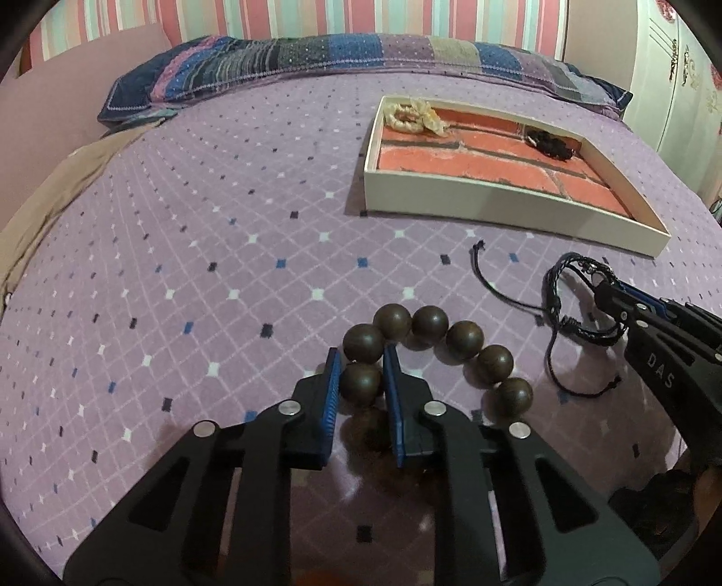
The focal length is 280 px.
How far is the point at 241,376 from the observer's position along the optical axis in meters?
0.13

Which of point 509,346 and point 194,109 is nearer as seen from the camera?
point 509,346

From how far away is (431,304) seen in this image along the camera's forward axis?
15.7cm

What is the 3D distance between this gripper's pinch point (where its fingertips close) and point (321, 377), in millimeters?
40

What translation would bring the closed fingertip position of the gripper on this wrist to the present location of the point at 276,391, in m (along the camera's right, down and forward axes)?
(-0.041, 0.016, -0.005)

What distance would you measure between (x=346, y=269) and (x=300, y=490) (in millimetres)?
129

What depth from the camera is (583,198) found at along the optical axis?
22.8 centimetres

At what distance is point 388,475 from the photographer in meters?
0.10

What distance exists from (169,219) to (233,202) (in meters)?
0.07

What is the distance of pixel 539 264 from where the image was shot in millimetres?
172

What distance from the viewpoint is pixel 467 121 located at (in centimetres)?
33.0

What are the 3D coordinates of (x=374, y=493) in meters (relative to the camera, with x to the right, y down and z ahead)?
(0.006, 0.087, 0.094)

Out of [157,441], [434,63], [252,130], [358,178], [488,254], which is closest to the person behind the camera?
[157,441]

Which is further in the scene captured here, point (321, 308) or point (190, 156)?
point (190, 156)

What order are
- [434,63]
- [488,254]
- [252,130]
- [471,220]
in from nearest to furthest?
[488,254]
[471,220]
[252,130]
[434,63]

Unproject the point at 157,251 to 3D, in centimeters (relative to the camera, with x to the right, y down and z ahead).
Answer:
(-17.8, -3.1, 19.5)

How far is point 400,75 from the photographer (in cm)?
62.7

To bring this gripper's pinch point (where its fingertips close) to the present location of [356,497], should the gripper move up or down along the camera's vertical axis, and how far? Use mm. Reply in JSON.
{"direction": "down", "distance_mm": 54}

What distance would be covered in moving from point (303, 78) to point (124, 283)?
794 millimetres

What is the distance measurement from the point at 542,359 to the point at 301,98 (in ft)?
1.96

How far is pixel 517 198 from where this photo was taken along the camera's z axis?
17.5cm

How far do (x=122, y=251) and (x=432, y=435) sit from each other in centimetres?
29.8

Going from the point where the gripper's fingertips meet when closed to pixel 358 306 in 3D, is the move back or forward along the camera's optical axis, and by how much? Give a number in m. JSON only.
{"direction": "forward", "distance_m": 0.027}

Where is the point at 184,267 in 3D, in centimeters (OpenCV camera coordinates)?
(-13.3, -1.5, 18.1)

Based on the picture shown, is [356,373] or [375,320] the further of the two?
[375,320]

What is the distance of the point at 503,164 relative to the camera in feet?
0.85
